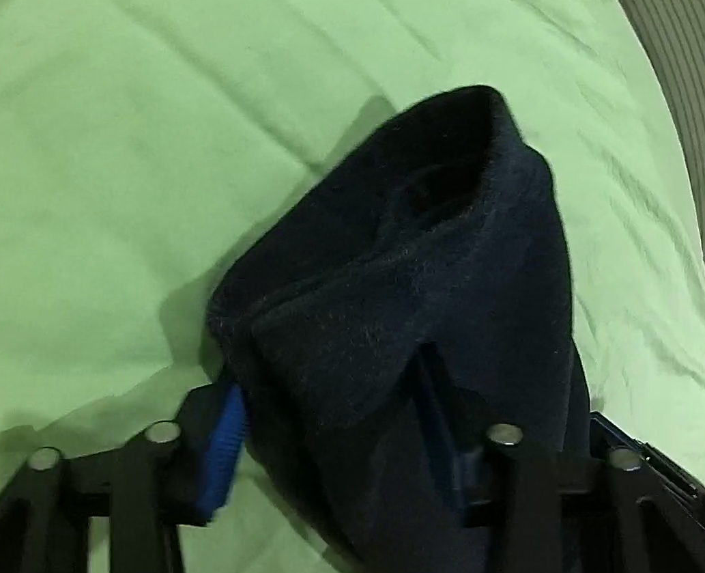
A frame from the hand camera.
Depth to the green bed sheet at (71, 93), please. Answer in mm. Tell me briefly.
From the viewpoint of this photo, the green bed sheet at (71, 93) is 89 mm away.
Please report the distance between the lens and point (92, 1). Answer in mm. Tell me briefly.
From the lens, point (92, 1) is about 86 mm away.
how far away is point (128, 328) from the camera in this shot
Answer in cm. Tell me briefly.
The z-distance from the camera to point (128, 328) is 10.4 cm.
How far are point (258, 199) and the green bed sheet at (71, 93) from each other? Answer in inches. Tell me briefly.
The straight-line distance between point (258, 199) and the green bed sheet at (71, 93) is 2.6 in.
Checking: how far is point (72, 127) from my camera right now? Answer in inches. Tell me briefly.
The distance between the lens and point (72, 127) is 3.6 in.
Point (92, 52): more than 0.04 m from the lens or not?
yep
